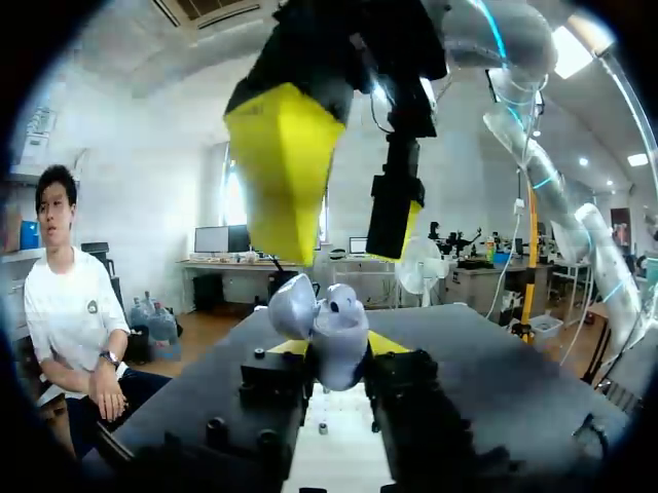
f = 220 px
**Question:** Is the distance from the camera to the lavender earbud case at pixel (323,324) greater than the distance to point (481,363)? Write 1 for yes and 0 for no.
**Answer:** 0

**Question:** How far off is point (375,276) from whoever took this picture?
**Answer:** ~8.0 feet.

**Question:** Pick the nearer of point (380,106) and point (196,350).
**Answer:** Point (196,350).

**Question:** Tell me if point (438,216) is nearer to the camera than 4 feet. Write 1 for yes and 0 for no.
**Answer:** 0

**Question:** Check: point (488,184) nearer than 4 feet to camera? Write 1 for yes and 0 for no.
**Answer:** 0

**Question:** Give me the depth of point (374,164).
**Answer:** ~9.1 feet.

